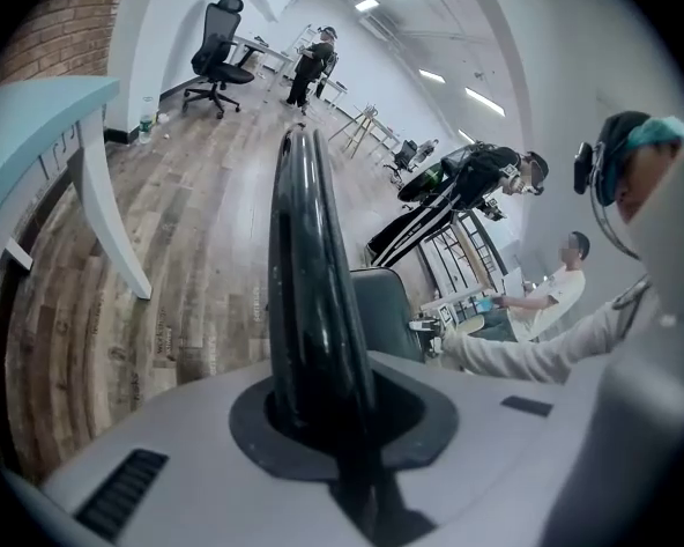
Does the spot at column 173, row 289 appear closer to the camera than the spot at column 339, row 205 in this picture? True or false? True.
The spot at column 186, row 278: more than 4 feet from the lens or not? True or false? False.
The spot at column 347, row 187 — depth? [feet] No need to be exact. About 7 feet.
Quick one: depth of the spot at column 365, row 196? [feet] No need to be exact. About 8 feet.
